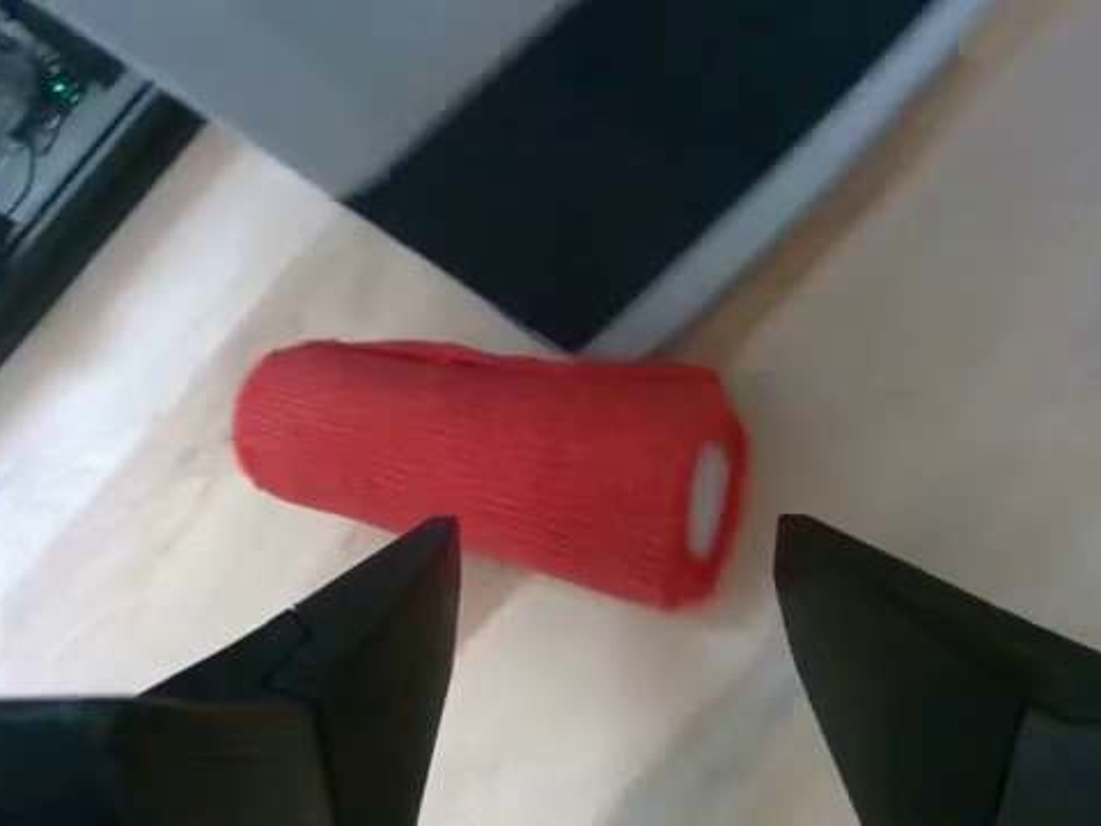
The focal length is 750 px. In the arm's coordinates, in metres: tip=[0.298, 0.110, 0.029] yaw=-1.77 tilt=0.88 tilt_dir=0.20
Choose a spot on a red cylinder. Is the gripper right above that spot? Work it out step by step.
Red cylinder: pixel (487, 471)
Where the gripper would land: (651, 565)
Gap right in the image ~ -0.027 m
Gap up in the image ~ 0.019 m
Image right, in the arm's axes = (cos(yaw), sin(yaw)) = (cos(-1.77), sin(-1.77)) = (-0.198, -0.980)
Image up, in the arm's axes = (-sin(yaw), cos(yaw)) = (0.980, -0.198)
Move = gap right * image right + gap up * image up = -0.027 * (-0.198, -0.980) + 0.019 * (0.980, -0.198) = (0.024, 0.023) m
Target = tip + move = (0.298, 0.110) + (0.024, 0.023) = (0.322, 0.133) m
Distance to move = sqrt(0.024**2 + 0.023**2) = 0.033 m
Lined up (within 0.02 m)? 0.033 >= 0.02, so no
